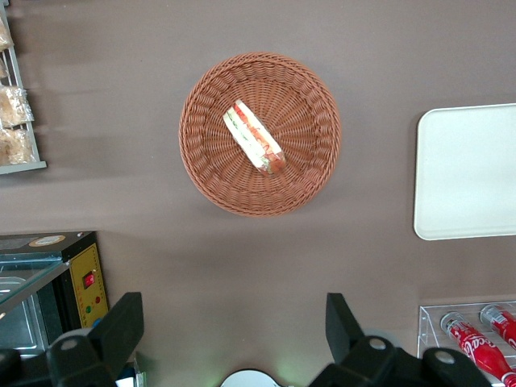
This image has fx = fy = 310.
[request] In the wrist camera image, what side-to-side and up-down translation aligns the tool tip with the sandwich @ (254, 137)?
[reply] Right 0.5 centimetres, up 9.2 centimetres.
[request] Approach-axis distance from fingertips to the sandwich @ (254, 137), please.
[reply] 37.8 centimetres.
